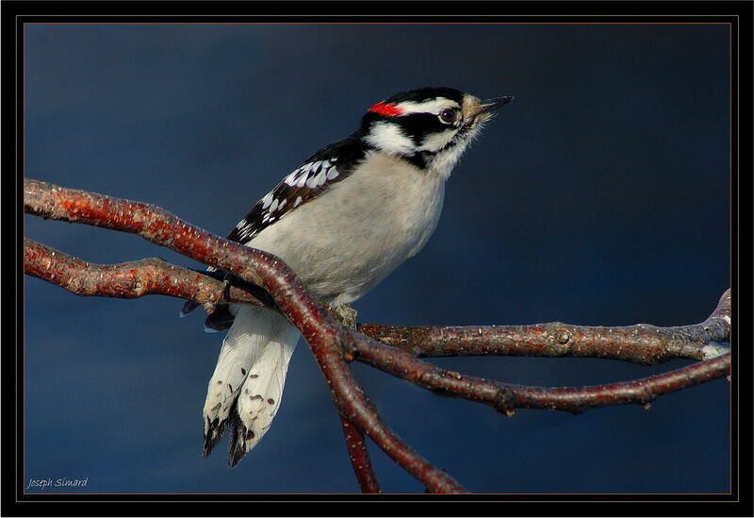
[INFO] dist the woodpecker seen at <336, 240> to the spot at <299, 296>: 8.4 centimeters
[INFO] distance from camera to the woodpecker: 34.4 centimeters
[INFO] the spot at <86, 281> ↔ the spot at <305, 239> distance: 8.2 centimeters
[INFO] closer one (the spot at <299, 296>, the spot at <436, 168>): The spot at <299, 296>
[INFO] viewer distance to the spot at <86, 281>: 28.2 centimeters
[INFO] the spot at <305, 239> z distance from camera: 34.5 centimeters
